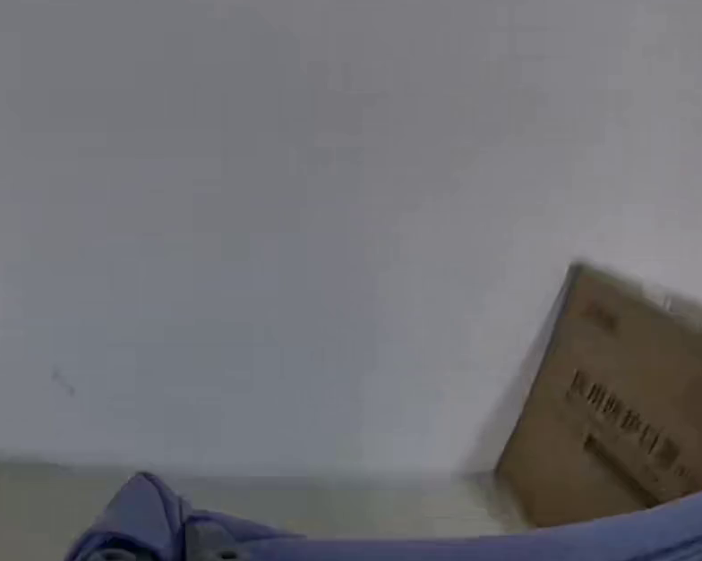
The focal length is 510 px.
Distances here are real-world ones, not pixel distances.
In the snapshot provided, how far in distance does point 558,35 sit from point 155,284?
850 millimetres

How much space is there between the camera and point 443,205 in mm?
870

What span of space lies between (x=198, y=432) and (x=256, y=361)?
0.539 ft

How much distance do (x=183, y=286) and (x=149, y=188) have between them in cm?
15.9

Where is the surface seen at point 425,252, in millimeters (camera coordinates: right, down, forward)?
(130, -47, 884)

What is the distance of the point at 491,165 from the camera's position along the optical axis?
88.5 cm

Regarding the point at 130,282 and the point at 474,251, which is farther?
the point at 474,251

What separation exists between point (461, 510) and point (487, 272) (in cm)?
45.2

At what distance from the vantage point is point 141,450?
0.791 meters

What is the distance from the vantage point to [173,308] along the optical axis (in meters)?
0.741

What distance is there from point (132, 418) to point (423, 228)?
22.92 inches

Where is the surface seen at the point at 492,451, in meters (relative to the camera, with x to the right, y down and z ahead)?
(0.339, 0.371, 1.119)

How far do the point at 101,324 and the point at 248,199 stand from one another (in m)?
0.295

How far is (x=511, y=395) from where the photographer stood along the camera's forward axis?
1082 mm

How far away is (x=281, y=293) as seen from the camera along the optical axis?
80.3cm

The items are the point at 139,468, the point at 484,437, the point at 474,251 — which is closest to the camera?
the point at 139,468

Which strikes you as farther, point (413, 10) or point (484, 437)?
point (484, 437)

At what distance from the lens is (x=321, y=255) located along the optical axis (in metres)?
0.810

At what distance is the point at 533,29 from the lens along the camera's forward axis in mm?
845

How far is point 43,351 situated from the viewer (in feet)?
2.217

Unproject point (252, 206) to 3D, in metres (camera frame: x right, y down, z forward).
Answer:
(-0.142, -0.111, 0.744)

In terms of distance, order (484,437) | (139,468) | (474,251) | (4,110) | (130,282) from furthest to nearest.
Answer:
(484,437)
(474,251)
(139,468)
(130,282)
(4,110)
